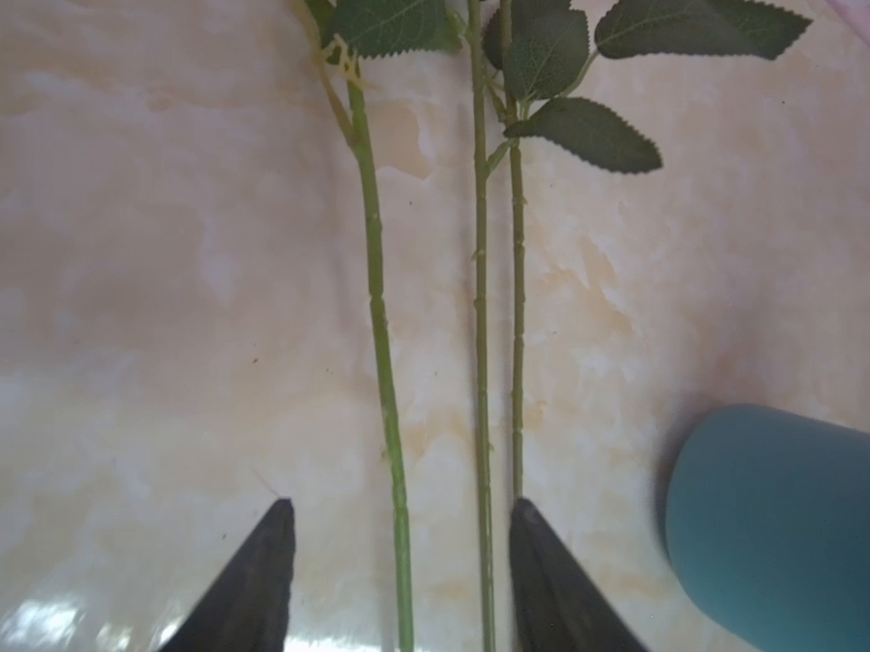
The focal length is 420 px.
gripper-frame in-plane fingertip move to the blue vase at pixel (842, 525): right 6.1 in and down 1.9 in
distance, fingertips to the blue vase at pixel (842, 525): 6.5 in
